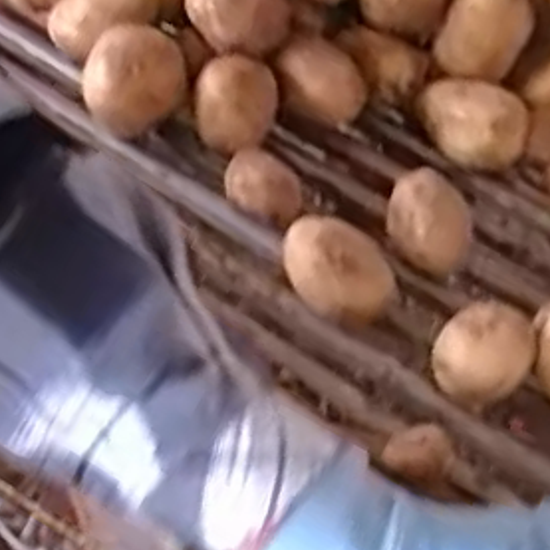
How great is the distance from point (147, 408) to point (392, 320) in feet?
0.962

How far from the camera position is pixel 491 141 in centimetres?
66.7

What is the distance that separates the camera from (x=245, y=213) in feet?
2.124

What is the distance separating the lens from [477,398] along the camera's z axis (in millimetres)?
577

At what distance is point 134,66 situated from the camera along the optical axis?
0.649 metres

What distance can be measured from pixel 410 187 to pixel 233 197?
0.337ft

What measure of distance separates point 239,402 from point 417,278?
0.300 m

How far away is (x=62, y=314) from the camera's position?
0.358 metres

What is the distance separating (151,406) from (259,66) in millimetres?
370

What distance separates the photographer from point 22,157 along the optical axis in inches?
14.81

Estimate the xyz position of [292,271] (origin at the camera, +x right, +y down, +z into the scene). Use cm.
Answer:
(1.0, -0.2, 60.8)

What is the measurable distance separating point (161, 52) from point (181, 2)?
7.5 centimetres

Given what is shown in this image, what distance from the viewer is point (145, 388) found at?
35.8cm

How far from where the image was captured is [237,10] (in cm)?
68.4

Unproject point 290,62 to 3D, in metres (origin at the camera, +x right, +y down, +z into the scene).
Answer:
(0.010, -0.131, 0.684)

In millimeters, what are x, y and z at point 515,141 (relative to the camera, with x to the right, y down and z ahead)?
(145, -80, 671)

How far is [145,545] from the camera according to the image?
687 mm
